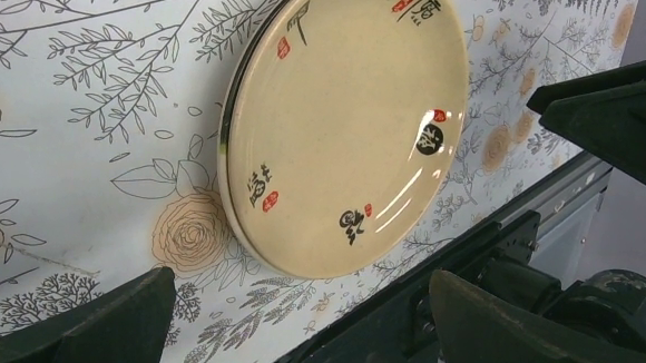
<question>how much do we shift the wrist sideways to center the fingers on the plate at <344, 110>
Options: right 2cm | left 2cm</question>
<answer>right 2cm</answer>
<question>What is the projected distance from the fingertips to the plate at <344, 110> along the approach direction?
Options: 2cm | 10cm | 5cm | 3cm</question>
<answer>10cm</answer>
